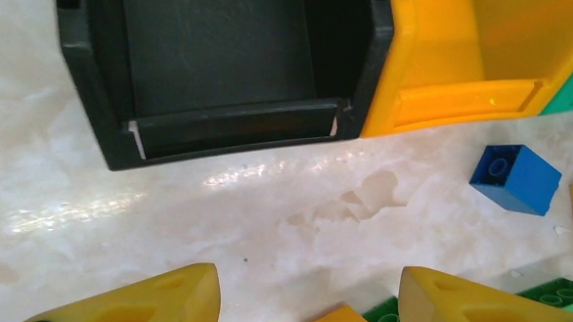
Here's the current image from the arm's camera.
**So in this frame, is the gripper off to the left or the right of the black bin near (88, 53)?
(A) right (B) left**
A

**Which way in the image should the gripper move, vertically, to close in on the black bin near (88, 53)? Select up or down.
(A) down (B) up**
B

